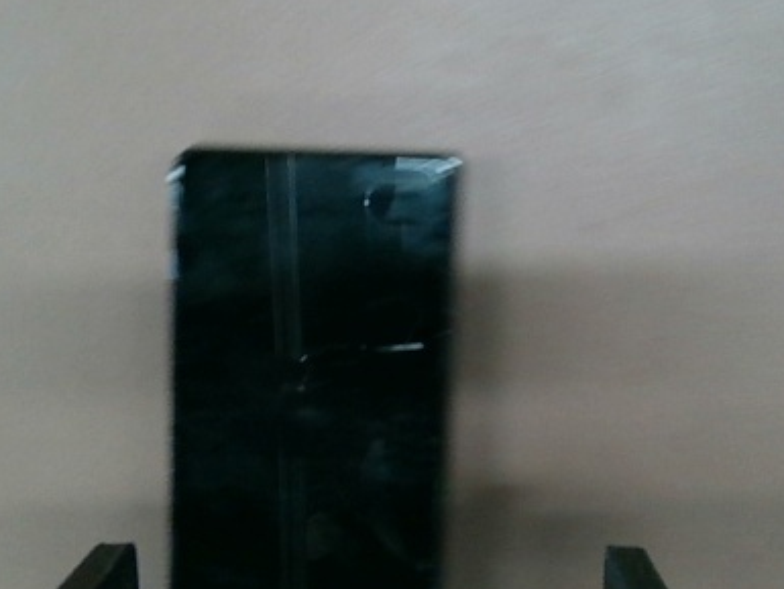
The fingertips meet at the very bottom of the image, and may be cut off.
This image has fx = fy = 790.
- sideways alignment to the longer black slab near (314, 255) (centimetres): 1.4 left
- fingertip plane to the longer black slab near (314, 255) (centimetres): 1.9
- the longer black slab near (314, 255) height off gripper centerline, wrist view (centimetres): 6.3 up
